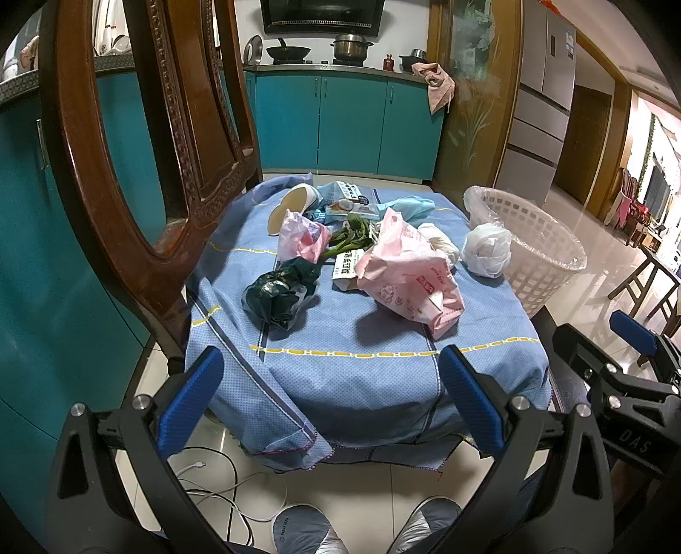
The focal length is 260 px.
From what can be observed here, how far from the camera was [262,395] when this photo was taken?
19.8 cm

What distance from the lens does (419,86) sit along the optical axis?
4.275 feet

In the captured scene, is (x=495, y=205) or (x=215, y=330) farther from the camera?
(x=495, y=205)

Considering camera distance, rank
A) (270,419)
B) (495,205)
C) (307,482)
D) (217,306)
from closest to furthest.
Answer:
(270,419) → (217,306) → (307,482) → (495,205)

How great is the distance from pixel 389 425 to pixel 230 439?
1.549ft

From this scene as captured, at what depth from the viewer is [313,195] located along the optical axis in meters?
0.377

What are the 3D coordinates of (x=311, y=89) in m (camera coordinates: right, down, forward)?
(-0.119, -1.173, 1.359)

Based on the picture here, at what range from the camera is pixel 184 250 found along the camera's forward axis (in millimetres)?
213

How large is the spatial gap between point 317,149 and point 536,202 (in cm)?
182.1

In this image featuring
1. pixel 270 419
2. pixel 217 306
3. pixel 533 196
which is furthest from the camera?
pixel 533 196

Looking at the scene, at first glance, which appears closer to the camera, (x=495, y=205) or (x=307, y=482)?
(x=307, y=482)

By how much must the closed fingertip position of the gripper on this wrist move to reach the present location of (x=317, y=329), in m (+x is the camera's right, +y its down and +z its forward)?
(-0.012, 0.019, 0.125)

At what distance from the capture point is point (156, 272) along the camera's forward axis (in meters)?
0.172

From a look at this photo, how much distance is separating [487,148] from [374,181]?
865mm

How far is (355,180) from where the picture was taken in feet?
5.636

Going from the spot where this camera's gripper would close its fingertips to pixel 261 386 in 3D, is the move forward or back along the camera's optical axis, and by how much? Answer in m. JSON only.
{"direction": "forward", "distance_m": 0.070}

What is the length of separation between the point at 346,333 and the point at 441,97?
1.730 m

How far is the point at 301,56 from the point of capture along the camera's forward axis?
4.431 ft

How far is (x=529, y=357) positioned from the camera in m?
0.217

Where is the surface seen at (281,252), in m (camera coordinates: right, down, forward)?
(-0.058, -0.026, 0.305)

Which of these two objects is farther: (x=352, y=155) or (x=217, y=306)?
(x=352, y=155)

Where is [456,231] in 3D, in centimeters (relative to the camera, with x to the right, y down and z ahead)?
(22.0, -7.6, 41.3)

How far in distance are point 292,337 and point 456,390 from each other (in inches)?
6.99

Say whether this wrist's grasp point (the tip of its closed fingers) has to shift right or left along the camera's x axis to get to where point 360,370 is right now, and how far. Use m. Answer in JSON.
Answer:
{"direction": "right", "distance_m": 0.027}

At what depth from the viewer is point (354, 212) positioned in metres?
0.362

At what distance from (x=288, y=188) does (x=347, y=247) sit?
263 mm

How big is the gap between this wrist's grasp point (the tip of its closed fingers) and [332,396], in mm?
104
